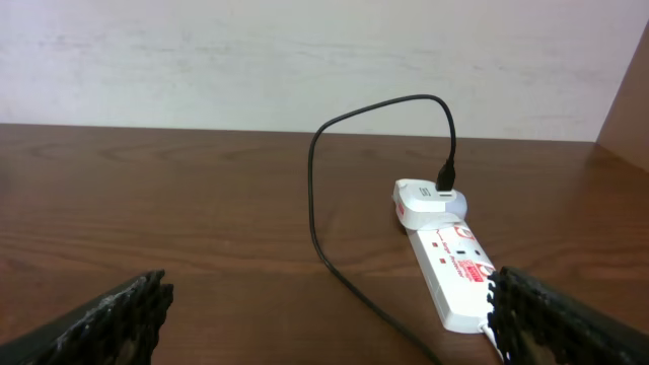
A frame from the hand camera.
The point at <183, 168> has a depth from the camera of 50 cm.
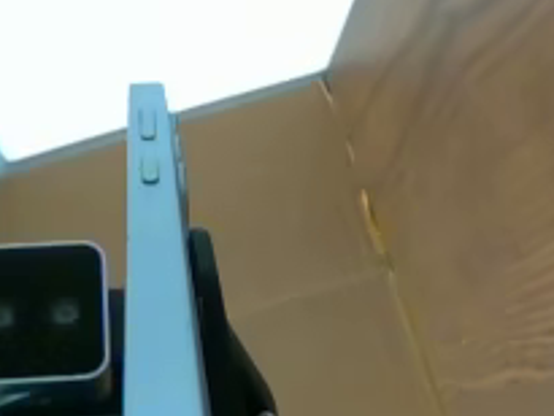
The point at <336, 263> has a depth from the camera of 92 cm.
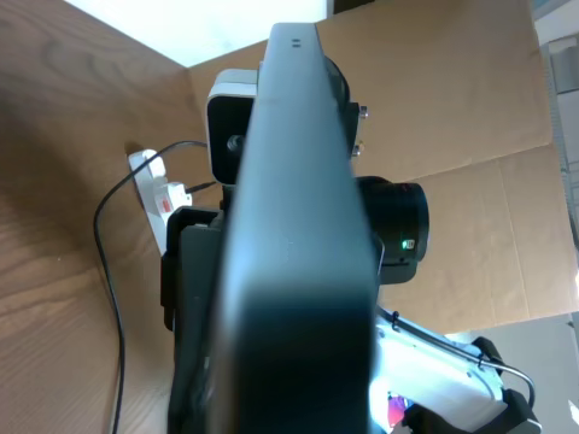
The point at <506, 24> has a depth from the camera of 81 cm.
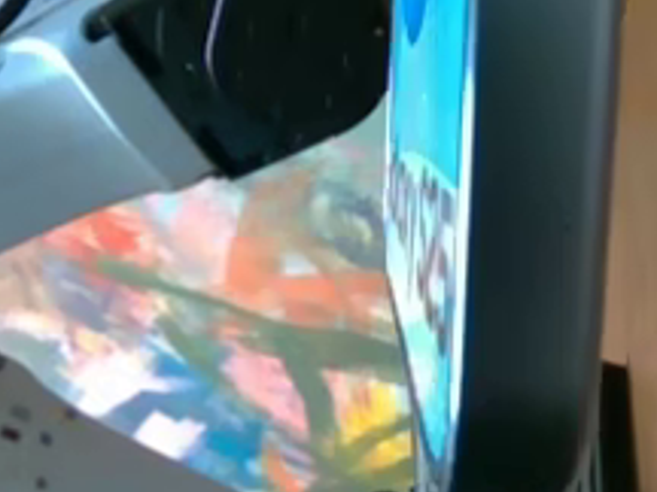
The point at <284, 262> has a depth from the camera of 116 cm.
